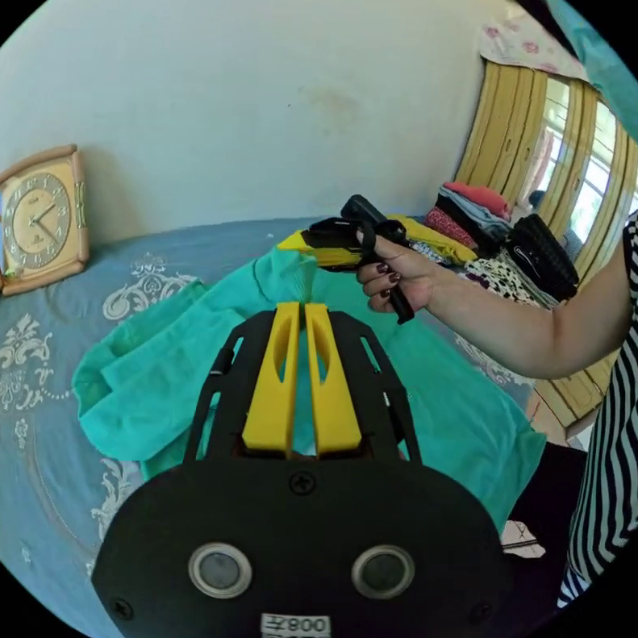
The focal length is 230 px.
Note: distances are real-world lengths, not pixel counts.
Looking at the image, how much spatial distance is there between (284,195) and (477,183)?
4.970 ft

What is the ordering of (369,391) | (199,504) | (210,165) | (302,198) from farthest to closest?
(302,198) → (210,165) → (369,391) → (199,504)

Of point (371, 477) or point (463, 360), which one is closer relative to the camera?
point (371, 477)

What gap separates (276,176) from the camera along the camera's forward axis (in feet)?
2.537

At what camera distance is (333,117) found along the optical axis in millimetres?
707

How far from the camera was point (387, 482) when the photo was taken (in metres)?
0.048

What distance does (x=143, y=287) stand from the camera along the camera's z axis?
45.8cm

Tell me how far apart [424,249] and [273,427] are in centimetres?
100.6

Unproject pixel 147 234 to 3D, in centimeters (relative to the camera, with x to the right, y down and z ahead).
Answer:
(-60.4, -30.0, 62.4)

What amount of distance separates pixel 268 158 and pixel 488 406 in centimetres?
101.5

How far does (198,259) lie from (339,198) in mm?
756

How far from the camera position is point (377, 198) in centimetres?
115.2

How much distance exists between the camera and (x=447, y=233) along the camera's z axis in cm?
116.7

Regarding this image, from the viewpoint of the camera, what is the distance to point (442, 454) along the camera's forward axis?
0.311 metres

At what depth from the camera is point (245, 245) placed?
0.676m

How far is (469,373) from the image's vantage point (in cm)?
47.2

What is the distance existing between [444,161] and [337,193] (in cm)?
98.5

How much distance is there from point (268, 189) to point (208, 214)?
255mm

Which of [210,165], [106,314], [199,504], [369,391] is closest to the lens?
[199,504]

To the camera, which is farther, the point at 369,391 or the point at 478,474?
the point at 478,474

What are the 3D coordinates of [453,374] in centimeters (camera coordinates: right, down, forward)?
(31.0, 12.7, 46.3)

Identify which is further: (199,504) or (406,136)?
(406,136)

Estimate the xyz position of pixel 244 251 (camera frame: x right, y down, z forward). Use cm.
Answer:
(-22.6, -20.9, 65.4)
